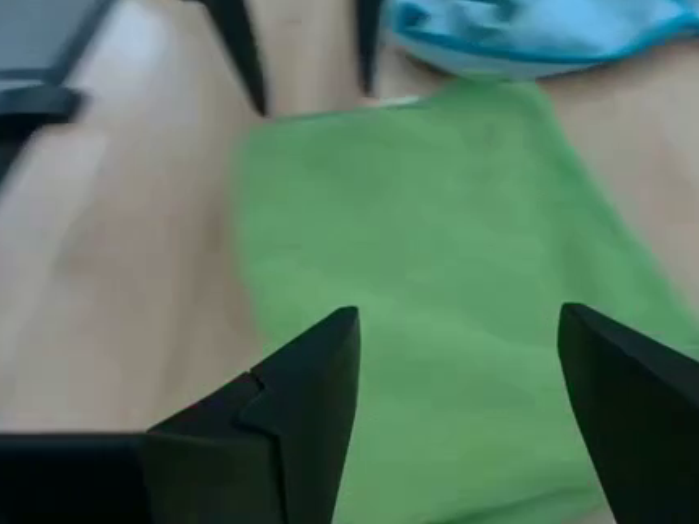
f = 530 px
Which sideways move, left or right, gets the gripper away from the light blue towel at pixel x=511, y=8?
left
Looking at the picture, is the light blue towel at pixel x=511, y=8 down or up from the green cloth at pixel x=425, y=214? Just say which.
up
